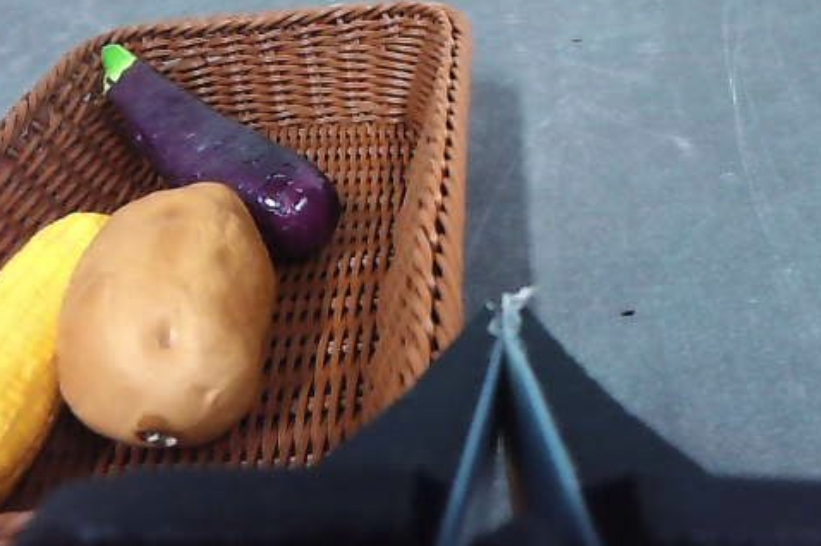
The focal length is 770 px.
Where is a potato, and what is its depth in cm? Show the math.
Pixel: (169, 299)
Endpoints: (143, 444), (188, 187)
Size in the image = √((188 - 143)² + (444 - 187)²) = 261 px
True size ≈ 8.2 cm
Distance from the camera = focal length · true size / size in the image = 770 · 8.2 / 261 = 24.2 cm
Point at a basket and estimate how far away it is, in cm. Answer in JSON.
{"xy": [356, 84], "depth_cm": 39.6}
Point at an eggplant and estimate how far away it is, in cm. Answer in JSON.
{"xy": [193, 145], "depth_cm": 31.4}
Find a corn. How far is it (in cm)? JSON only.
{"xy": [6, 394], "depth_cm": 21.6}
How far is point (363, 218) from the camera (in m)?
0.336
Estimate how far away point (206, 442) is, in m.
0.243
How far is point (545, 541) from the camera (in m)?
0.075
